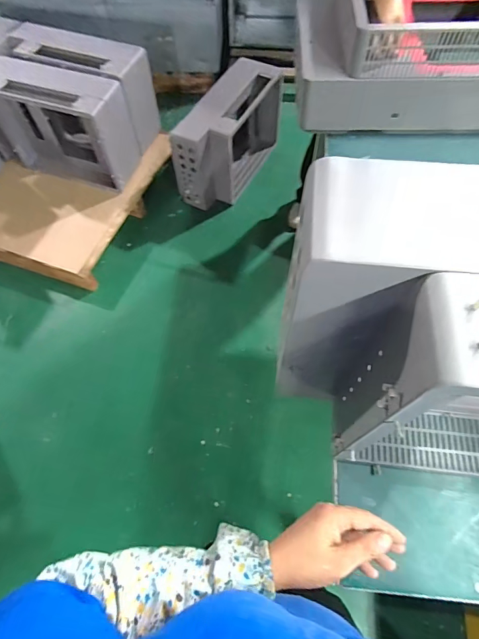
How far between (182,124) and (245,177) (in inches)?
15.71

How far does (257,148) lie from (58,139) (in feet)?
2.865

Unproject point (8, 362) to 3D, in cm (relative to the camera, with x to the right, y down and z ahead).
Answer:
(-83.7, 15.5, 139.1)

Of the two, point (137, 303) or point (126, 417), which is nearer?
point (126, 417)

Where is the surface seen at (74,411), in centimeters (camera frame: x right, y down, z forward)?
(-55.8, 31.0, 129.6)

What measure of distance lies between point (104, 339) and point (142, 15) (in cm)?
139.8

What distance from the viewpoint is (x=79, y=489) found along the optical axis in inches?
47.27

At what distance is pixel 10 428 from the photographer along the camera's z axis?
1280 mm

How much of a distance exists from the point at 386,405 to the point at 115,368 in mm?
1180

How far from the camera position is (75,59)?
54.57 inches

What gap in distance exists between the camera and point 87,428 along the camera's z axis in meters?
1.278

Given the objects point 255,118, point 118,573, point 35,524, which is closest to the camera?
point 118,573

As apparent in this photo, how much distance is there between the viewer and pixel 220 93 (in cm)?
146.7

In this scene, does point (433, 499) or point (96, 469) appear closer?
point (433, 499)

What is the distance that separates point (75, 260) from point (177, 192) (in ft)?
1.780

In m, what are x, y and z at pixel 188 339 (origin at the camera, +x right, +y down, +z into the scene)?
(-0.193, 0.076, 1.445)

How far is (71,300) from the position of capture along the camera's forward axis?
1474 millimetres

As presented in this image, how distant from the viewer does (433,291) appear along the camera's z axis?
11.30 inches

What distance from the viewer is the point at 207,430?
1293 mm

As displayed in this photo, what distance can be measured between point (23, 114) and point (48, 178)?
24.5cm

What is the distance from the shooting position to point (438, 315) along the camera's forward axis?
277 millimetres

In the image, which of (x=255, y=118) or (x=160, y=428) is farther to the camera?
(x=255, y=118)

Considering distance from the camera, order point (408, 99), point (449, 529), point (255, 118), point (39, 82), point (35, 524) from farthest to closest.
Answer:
point (255, 118), point (39, 82), point (35, 524), point (408, 99), point (449, 529)
